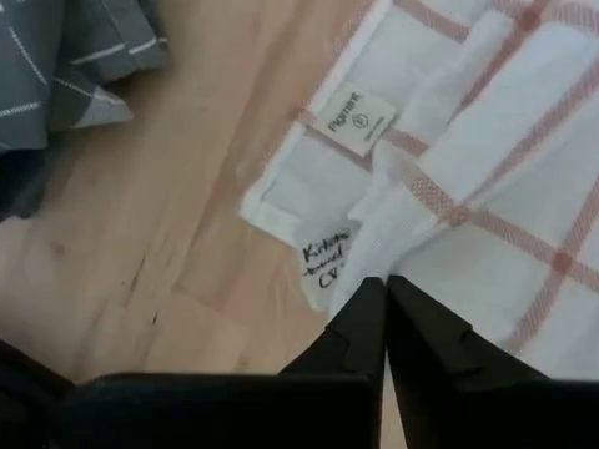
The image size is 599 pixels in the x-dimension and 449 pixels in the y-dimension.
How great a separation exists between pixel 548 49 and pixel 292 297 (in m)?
0.147

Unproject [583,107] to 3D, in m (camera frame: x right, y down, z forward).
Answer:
(0.108, -0.045, 0.144)

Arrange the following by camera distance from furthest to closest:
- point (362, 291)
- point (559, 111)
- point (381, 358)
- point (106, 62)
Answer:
point (106, 62) → point (559, 111) → point (362, 291) → point (381, 358)

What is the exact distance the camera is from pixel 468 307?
0.157 metres

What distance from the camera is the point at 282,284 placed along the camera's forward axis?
188mm

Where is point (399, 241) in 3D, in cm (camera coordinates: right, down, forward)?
(3.4, 0.6, 13.5)

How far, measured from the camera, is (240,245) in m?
0.194

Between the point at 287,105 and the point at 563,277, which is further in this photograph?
the point at 287,105

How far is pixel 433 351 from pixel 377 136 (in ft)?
0.424

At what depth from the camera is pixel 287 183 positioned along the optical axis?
189mm

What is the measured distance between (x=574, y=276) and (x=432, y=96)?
92 mm

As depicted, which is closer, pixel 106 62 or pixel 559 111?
pixel 559 111

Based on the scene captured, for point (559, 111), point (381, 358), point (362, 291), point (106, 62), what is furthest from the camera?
point (106, 62)

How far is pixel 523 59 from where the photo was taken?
15.0cm

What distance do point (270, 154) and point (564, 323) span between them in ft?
0.473

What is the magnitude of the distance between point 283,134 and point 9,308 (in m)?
0.178

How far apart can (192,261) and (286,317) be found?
0.054 metres

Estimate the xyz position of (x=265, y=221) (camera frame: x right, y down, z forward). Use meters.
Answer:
(-0.016, -0.001, 0.191)

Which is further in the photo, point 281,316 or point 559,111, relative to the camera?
point 281,316

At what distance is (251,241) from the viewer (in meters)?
0.193

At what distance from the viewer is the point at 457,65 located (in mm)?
160

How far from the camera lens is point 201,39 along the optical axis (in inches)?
7.96

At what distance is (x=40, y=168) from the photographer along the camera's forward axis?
20.6 cm
